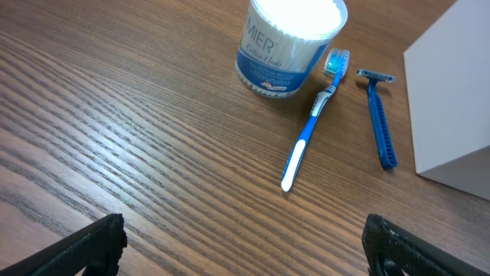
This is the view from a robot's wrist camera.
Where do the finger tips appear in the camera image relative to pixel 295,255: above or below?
above
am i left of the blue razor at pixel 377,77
yes
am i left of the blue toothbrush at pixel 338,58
yes
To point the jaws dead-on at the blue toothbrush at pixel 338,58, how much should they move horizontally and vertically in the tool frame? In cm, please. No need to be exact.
right by 10, up by 3
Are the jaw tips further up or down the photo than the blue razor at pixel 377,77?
down
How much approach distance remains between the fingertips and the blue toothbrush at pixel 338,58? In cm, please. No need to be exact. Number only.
22
